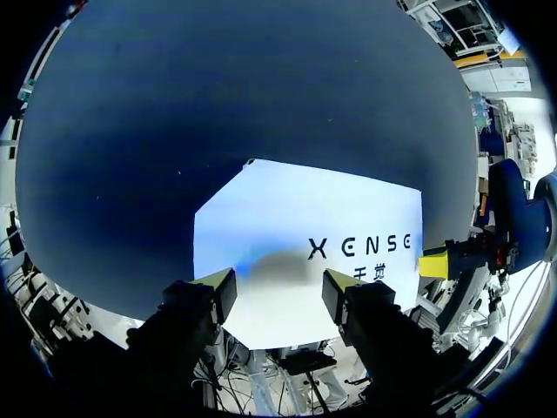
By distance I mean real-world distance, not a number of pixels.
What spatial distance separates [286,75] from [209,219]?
0.504 ft

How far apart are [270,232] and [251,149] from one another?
0.076 m

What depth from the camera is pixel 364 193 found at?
0.150 meters

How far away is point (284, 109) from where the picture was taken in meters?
0.157

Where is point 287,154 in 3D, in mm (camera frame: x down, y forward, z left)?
(-46, 165, -7)

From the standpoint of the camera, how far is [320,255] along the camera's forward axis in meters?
0.139

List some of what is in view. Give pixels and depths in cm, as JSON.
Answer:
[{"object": "box", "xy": [296, 219], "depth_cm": 13.6}]

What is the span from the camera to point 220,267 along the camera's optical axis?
0.122 meters

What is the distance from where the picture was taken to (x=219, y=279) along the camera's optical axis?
94 millimetres

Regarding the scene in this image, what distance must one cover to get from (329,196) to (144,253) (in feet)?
0.602

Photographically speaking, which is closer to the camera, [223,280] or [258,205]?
[223,280]

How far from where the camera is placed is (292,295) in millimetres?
130

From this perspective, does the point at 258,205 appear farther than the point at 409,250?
No

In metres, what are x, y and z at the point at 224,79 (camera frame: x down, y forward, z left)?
(-0.117, 0.138, 0.052)

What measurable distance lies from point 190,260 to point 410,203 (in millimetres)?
230

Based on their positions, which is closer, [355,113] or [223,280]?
[223,280]

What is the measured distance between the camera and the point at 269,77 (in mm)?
148

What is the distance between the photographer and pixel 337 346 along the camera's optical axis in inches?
54.05
